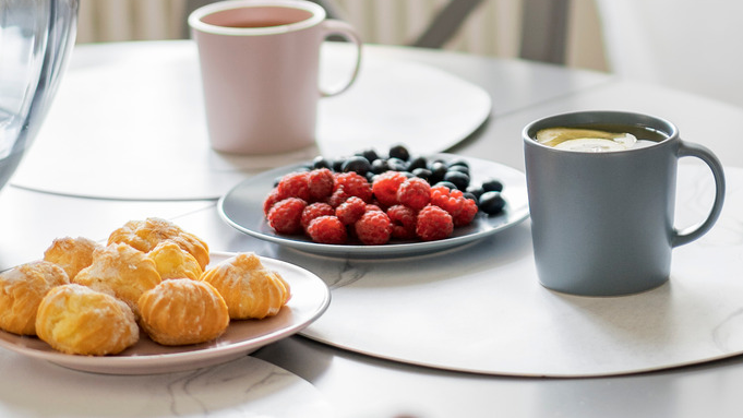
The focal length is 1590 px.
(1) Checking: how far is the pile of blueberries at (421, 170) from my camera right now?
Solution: 93.7 centimeters
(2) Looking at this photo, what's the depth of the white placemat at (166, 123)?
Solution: 115.0 centimeters
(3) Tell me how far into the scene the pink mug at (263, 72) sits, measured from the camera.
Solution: 104.2 centimeters
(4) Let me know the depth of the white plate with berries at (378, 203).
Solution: 90.7 centimeters
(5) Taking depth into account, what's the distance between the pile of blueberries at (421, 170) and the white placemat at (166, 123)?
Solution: 28.4 centimeters
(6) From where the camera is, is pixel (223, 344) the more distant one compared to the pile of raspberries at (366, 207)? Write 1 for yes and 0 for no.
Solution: 0
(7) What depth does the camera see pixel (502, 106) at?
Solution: 117.7 centimeters
